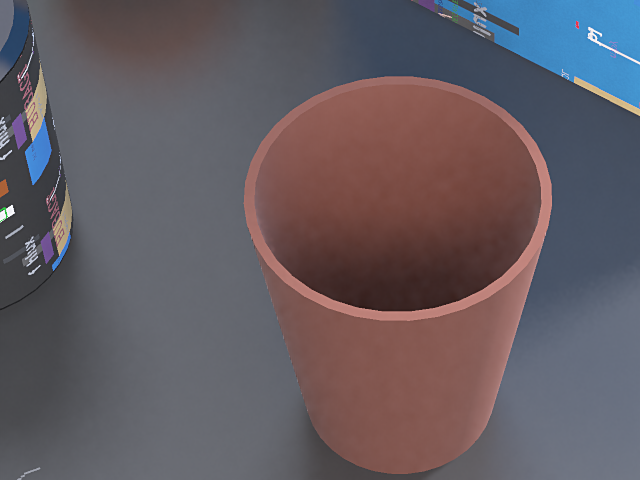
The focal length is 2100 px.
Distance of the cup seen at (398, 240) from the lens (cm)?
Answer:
66.6
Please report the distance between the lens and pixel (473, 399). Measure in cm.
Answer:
63.0
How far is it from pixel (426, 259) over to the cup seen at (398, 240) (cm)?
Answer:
1.2
